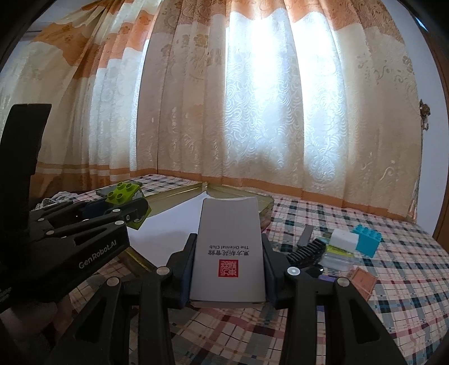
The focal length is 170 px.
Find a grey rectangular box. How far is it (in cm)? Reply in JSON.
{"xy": [229, 247], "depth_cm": 9.8}
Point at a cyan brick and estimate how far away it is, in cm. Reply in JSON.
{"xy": [368, 239], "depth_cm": 21.3}
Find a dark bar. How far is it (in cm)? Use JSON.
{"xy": [305, 235], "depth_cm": 26.6}
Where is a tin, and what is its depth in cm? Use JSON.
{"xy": [267, 209], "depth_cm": 32.9}
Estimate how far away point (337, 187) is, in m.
0.442
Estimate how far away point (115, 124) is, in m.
0.650
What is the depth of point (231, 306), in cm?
8.1
